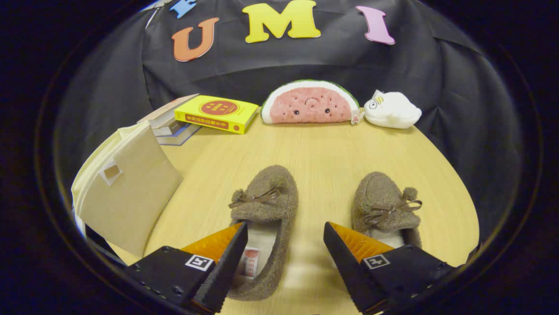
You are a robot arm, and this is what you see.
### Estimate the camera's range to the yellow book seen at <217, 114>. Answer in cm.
approximately 45.8 centimetres

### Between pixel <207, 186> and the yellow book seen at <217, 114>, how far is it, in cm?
approximately 28.9 centimetres

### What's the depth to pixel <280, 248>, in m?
approximately 0.138 metres

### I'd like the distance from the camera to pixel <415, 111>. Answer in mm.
approximately 331 millimetres

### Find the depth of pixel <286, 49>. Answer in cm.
approximately 55.5 centimetres

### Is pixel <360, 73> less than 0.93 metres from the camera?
yes

